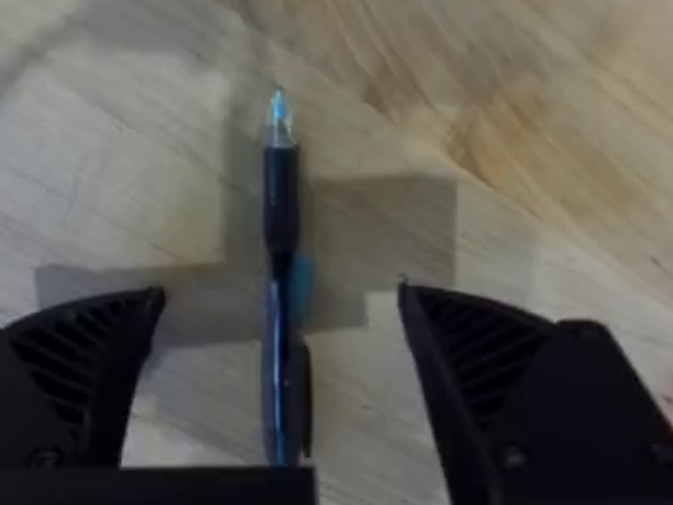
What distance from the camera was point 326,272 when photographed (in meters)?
0.212

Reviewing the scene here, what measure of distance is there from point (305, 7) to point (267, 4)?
1.2 centimetres

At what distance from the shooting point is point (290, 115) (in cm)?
19.1

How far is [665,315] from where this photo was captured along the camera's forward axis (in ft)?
0.817

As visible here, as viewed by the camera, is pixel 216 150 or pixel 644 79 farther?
pixel 644 79

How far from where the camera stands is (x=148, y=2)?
17.0 centimetres

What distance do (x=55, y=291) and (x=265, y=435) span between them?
0.310ft

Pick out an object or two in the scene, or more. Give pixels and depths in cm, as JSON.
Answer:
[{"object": "black pen", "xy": [280, 270], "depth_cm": 20.2}]

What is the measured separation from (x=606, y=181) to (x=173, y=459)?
0.619 ft

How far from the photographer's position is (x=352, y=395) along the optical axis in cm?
23.3

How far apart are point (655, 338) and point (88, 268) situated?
21.7 centimetres

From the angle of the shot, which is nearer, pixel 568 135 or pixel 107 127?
pixel 107 127

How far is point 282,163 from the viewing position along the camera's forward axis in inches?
7.33

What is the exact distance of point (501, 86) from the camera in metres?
0.203

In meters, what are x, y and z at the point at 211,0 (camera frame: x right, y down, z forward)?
(-0.037, -0.075, 0.174)

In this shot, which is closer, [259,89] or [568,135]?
[259,89]

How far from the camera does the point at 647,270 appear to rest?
0.788ft

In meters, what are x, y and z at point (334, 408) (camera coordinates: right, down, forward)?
(-0.001, 0.060, 0.233)
